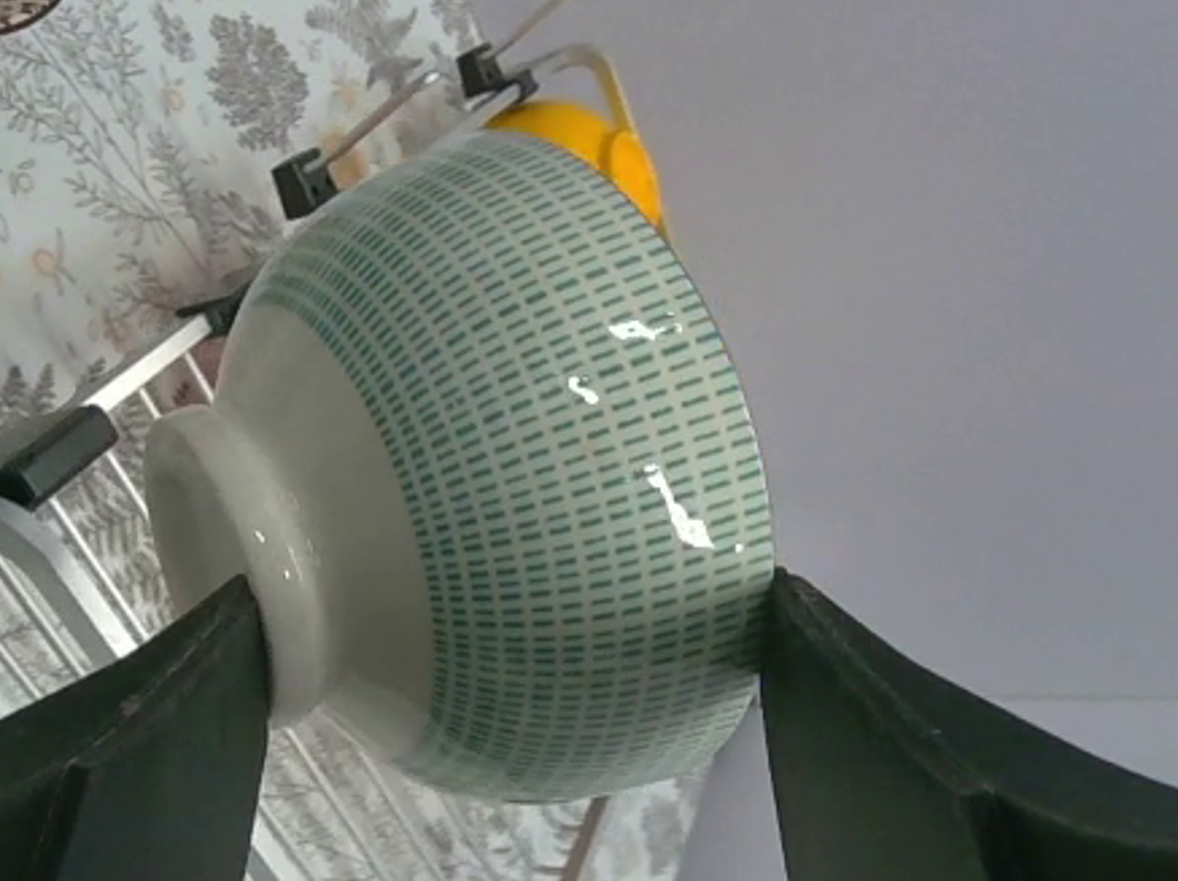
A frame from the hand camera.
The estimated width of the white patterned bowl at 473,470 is 7.2cm.
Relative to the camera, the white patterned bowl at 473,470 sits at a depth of 12.7cm.
